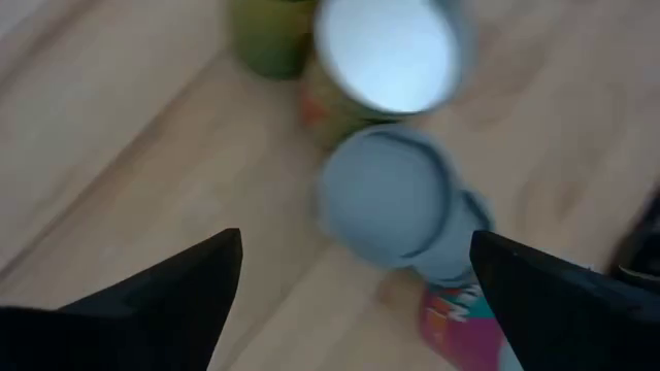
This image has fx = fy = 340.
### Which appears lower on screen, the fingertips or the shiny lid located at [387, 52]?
The fingertips

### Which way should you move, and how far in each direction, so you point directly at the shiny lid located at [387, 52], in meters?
0.014 metres right / 0.062 metres up

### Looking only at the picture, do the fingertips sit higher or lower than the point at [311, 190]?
Lower

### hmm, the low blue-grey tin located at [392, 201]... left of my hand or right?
Right

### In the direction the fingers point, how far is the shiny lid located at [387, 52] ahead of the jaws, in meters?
Around 0.064 metres

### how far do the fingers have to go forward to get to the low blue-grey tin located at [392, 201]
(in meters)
Around 0.056 metres

